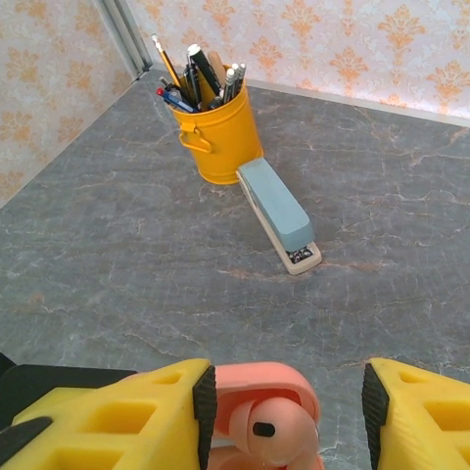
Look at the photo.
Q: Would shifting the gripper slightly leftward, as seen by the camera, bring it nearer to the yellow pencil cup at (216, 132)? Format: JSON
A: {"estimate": "yes"}
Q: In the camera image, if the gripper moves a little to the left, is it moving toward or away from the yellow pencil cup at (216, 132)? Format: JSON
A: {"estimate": "toward"}
